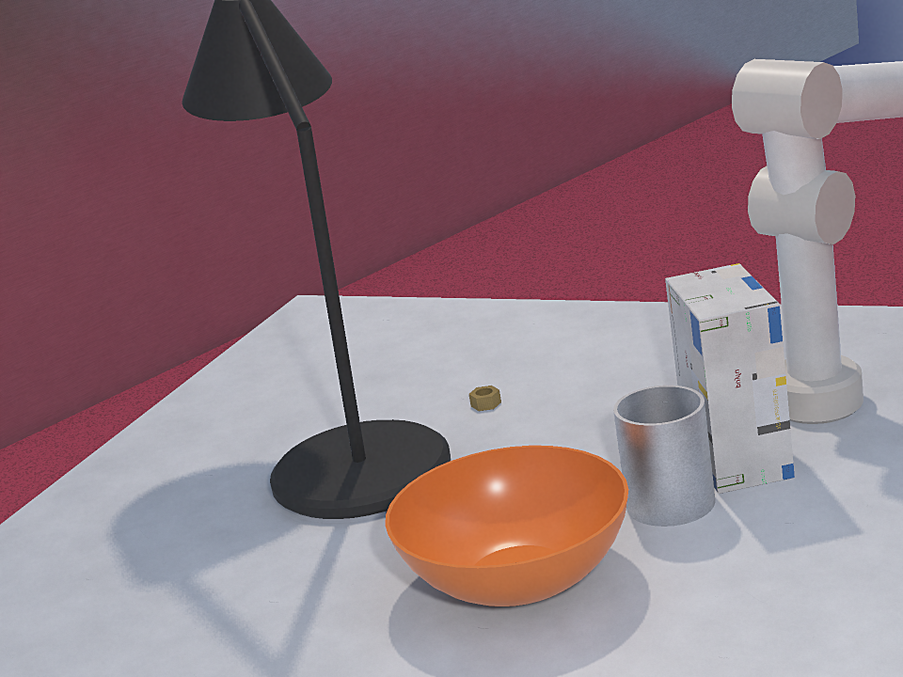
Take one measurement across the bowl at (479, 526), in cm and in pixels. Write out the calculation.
True size ≈ 17.8 cm
Opposite edges: (386, 526), (620, 526)
Size in the image = 620 − 386 = 234 px
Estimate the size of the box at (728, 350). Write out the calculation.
True size ≈ 18.1 cm
Opposite edges: (719, 267), (745, 487)
Size in the image = √((745 − 719)² + (487 − 267)²) = 222 px
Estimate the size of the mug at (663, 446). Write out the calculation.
True size ≈ 11.3 cm
Opposite edges: (656, 385), (673, 524)
Size in the image = √((673 − 656)² + (524 − 385)²) = 140 px
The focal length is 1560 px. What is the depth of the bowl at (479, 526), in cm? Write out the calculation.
Depth = focal length × true size / size in the image = 1560 × 17.8 / 234 = 118.7 cm
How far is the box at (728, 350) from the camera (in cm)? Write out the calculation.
Depth = focal length × true size / size in the image = 1560 × 18.1 / 222 = 127.2 cm
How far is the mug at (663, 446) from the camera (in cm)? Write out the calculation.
Depth = focal length × true size / size in the image = 1560 × 11.3 / 140 = 125.9 cm
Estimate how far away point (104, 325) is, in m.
3.939
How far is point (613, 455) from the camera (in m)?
1.353
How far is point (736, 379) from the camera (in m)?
1.226
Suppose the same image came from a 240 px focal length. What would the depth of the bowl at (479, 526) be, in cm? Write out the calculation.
Depth = focal length × true size / size in the image = 240 × 17.8 / 234 = 18.3 cm
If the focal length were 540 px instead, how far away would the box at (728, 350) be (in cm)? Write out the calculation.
Depth = focal length × true size / size in the image = 540 × 18.1 / 222 = 44.0 cm
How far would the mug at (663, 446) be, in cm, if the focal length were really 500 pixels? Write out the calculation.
Depth = focal length × true size / size in the image = 500 × 11.3 / 140 = 40.4 cm
